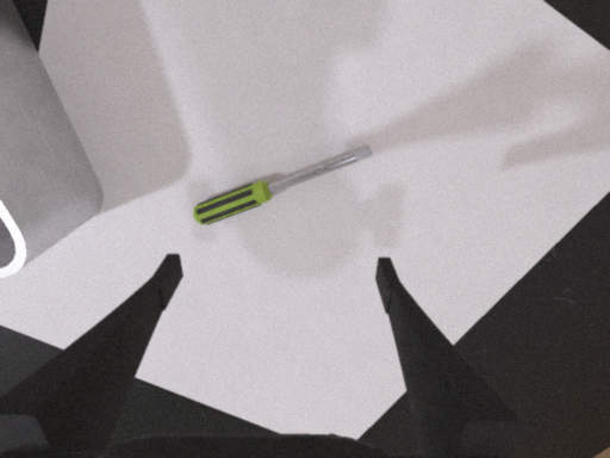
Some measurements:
Give me the range from the camera to the spot at pixel (393, 217).
=> 24.4 centimetres
Give me the range from the camera to the screwdriver at (265, 190).
=> 22.5 centimetres
Give me the range from the camera to the spot at pixel (299, 129).
=> 22.0 centimetres
Give me the range from the camera to the spot at pixel (80, 291).
=> 28.4 centimetres
Give me the range from the camera to the spot at pixel (327, 156).
=> 22.7 centimetres
